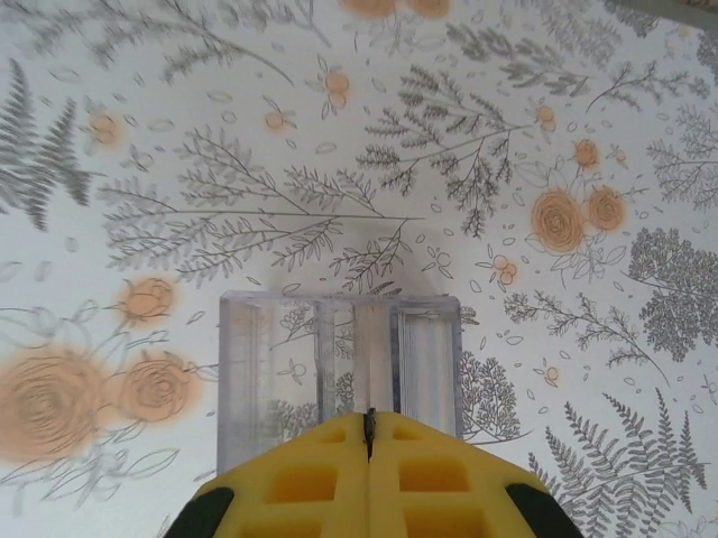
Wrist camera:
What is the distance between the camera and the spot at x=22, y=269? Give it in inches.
Around 7.2 in.
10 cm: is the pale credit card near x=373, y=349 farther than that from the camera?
Yes.
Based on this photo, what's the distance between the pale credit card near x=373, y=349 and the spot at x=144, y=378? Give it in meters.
It's about 0.106 m.
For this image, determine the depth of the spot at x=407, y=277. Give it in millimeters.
It's roughly 236 mm from the lens.
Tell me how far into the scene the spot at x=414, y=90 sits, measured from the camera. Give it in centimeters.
Its depth is about 25.5 cm.
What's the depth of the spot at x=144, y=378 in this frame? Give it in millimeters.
I'd estimate 190 mm.
